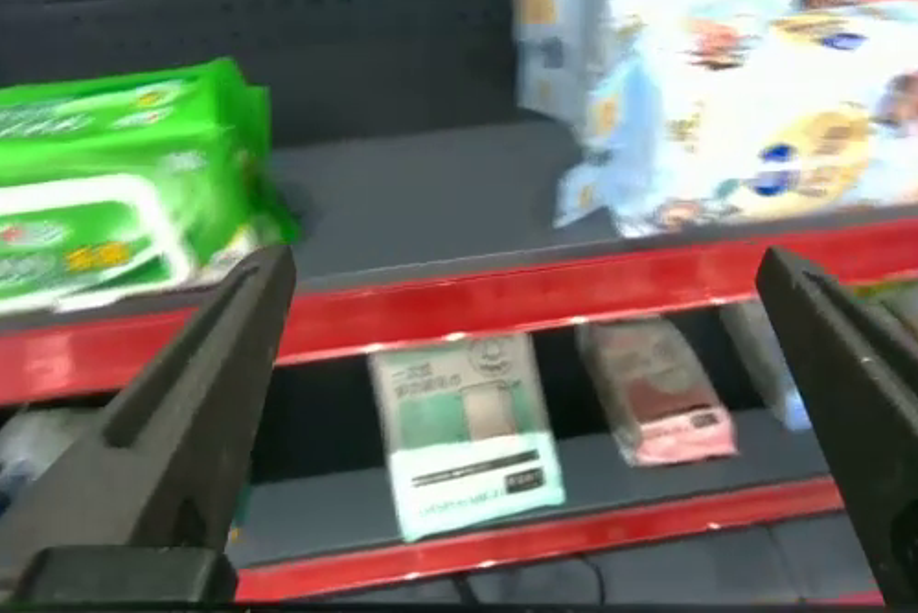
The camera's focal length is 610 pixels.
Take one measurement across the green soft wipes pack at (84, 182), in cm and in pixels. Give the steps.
Actual size ~ 10.8 cm
Edges: (71, 82), (100, 305)
Size in the image = sqrt((100 - 71)**2 + (305 - 82)**2) = 225 px
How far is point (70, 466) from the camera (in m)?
0.08
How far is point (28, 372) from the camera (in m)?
0.32
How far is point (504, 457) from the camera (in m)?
0.63
